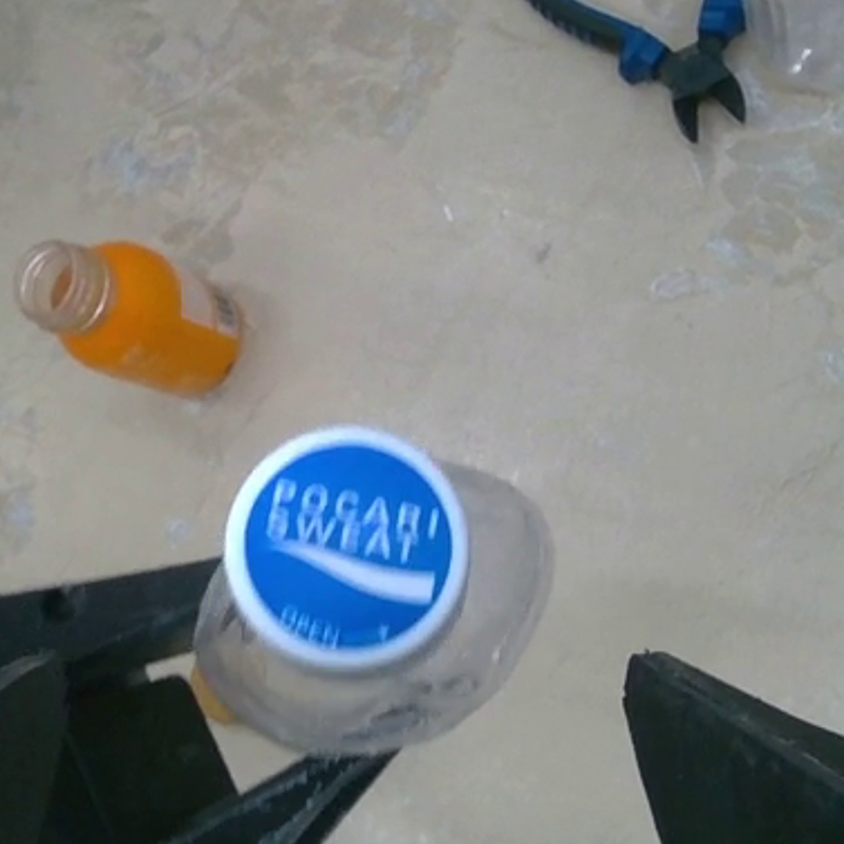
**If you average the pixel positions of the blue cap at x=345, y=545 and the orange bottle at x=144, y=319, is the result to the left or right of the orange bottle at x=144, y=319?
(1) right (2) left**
1

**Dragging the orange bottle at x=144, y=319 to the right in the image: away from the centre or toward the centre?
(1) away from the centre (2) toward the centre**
2

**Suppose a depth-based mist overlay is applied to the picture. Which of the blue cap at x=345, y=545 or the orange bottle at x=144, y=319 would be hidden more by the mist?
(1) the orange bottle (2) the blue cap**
1

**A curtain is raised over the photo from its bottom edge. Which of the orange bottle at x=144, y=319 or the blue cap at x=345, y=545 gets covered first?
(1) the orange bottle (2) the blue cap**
2

